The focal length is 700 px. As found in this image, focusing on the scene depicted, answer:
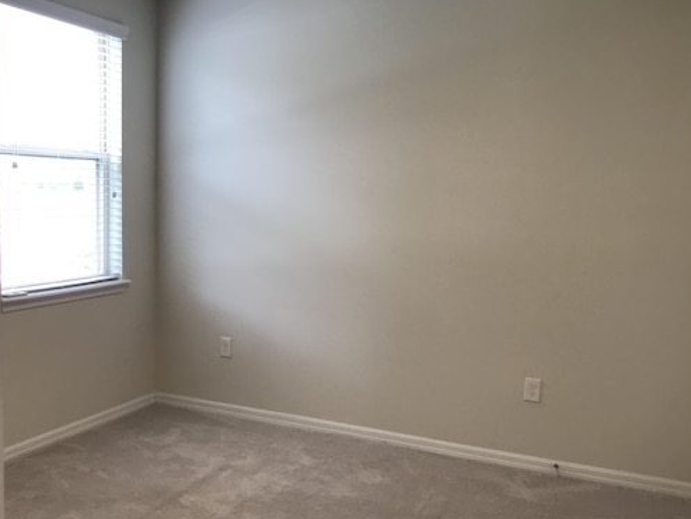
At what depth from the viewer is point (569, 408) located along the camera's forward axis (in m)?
3.49

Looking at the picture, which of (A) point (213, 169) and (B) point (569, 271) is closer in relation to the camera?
(B) point (569, 271)

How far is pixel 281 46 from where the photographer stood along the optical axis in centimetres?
397

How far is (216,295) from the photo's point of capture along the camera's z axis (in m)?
4.29

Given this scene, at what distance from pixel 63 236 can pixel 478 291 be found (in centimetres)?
223

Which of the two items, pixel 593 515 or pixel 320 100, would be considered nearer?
pixel 593 515

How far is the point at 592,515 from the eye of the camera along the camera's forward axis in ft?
10.0

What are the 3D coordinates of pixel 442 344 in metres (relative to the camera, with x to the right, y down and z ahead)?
(0.51, 0.45, 3.72)

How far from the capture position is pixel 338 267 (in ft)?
12.9

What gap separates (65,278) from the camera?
3.84 meters

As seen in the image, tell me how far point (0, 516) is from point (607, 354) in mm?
3085

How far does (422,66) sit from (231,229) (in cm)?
145

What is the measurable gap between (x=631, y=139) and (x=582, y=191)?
12.5 inches

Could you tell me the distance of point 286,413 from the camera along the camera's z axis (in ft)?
13.5

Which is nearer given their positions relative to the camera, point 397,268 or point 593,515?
point 593,515

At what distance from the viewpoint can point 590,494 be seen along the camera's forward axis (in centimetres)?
328

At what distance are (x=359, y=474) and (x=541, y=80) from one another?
6.92 ft

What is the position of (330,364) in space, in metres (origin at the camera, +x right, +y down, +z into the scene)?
(-0.09, 0.60, 3.99)

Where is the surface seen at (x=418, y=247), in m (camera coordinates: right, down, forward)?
(0.39, -0.06, 3.73)

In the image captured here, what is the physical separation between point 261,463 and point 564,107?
2296mm

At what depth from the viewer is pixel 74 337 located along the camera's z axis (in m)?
3.86
